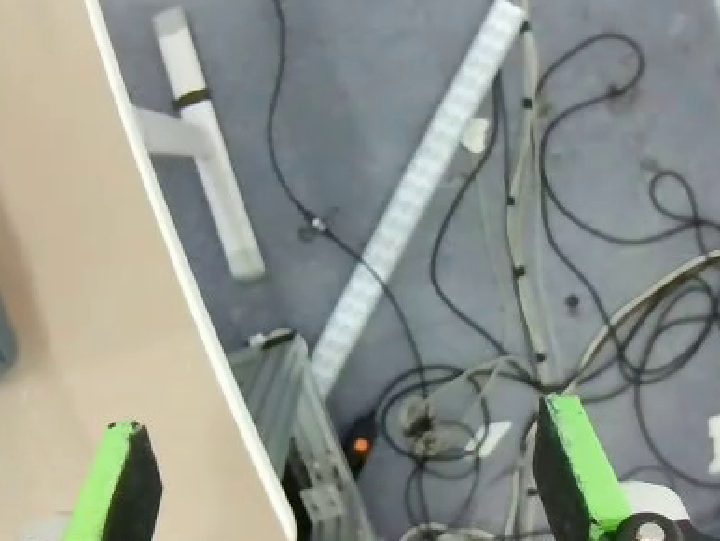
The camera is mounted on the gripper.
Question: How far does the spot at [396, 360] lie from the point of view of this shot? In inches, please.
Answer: approx. 49.8 inches

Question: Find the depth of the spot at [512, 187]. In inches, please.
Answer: approx. 47.9 inches

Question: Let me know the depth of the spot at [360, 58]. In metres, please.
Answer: approx. 1.185 metres

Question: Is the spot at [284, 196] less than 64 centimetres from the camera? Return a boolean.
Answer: false

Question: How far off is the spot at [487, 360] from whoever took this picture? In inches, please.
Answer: approx. 49.8 inches

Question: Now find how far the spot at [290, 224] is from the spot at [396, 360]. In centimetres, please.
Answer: approx. 32.1 centimetres

